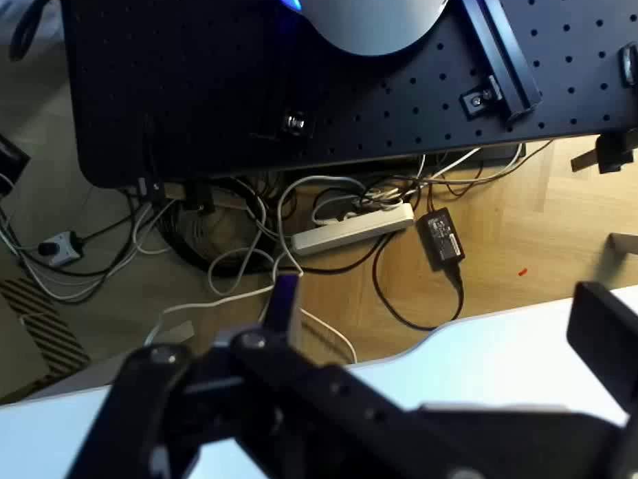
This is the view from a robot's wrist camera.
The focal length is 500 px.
Operator: Could you check if the point at [624, 191] is closer to the camera than 60 centimetres?
1) Yes
2) No
Robot: 2
Operator: What's the camera's distance to the point at [258, 118]?
1) 6 centimetres
2) 54 centimetres
3) 12 centimetres
4) 25 centimetres
Robot: 2
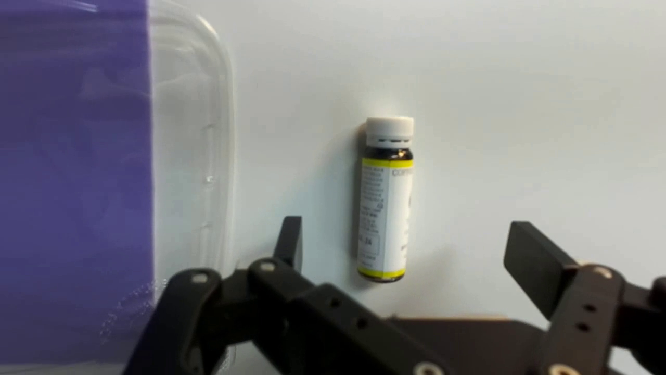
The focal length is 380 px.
Operator: Could you check if the point at [305, 298] is closer to the camera than 7.1 centimetres?
1) No
2) Yes
Robot: 1
Operator: What's the camera's distance to the point at [7, 237]?
1) 18 centimetres
2) 26 centimetres
Robot: 1
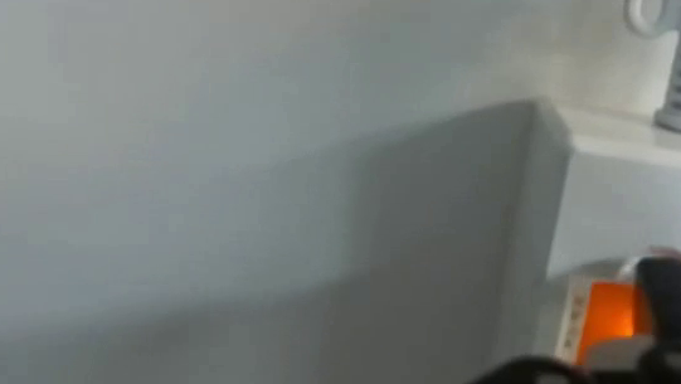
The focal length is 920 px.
Operator: Could you check if the point at [291, 383] is closer to the camera than 50 centimetres?
1) No
2) Yes
Robot: 2
Operator: What's the camera's distance to the point at [549, 319]?
1) 44 centimetres
2) 10 centimetres
3) 17 centimetres
4) 27 centimetres
Robot: 3
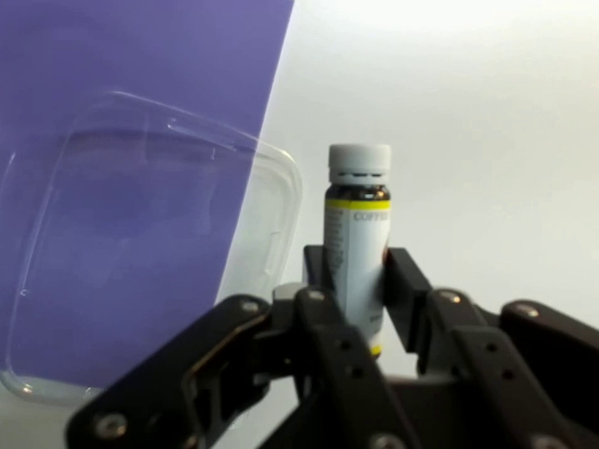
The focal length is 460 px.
Operator: Could you check if the point at [193, 332] is closer to the camera than 5 centimetres?
1) Yes
2) No
Robot: 2
Operator: What's the camera's distance to the point at [78, 33]?
1) 25 centimetres
2) 55 centimetres
Robot: 1
